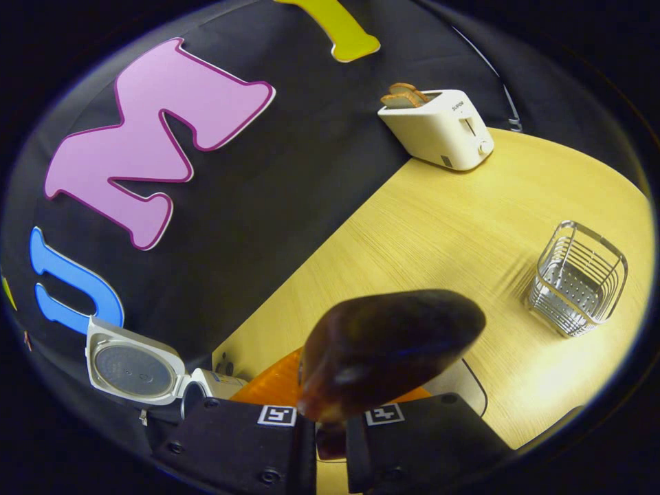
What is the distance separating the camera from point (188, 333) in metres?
0.444

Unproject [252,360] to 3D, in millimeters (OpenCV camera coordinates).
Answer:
(-193, 324, 468)

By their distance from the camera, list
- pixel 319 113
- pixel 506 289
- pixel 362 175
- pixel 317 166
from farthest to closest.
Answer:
pixel 362 175 → pixel 317 166 → pixel 319 113 → pixel 506 289

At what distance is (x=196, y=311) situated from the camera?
0.430 meters

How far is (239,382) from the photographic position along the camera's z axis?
0.330m

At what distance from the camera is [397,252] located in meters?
0.391

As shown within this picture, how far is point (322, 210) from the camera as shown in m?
0.484

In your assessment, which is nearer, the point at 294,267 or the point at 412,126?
the point at 412,126

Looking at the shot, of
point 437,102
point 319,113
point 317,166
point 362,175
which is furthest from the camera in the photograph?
point 362,175

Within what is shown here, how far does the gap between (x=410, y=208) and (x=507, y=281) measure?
0.845 feet

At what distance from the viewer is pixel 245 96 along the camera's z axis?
0.784ft

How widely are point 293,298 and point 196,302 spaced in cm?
23.0

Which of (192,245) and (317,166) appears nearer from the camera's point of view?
(192,245)

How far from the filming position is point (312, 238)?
51.9 centimetres

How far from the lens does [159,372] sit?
27.6cm

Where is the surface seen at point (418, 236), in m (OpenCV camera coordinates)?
(0.159, -0.022, 0.377)

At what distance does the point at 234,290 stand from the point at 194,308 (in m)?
0.109

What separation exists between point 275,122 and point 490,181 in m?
0.399

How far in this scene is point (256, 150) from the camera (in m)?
0.322

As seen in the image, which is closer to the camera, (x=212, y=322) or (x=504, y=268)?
(x=504, y=268)

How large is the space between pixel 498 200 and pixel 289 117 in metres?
0.389

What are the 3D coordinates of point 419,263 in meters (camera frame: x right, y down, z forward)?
(0.148, 0.029, 0.346)

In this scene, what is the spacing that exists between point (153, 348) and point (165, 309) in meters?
0.120
